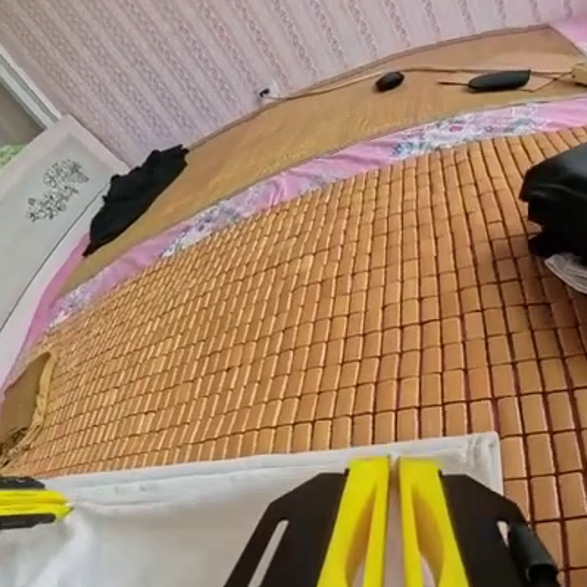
Distance between the spot at (405, 352) and the spot at (502, 119) please
[cm] Leave out the unit.

58.6

How far off is the spot at (102, 187) from the spot at (518, 171)? [cm] Leave out the unit.

190.4

distance from camera to the spot at (225, 191)? [cm] Leave out the unit.

115.5

From the camera, how far is the spot at (102, 187)? [cm] Leave out the unit.

198.2

Give the depth of the spot at (518, 171) relative to the camera. [cm] Leave out the unit.

57.7

Does the spot at (99, 196) fall at a range of less than 450cm from the camera? (yes/no)

yes

Which is closest to the camera between the spot at (405, 352) and the spot at (502, 119)?

spot at (405, 352)

please estimate depth for the spot at (470, 208)
[cm] Leave out the unit.

55.6

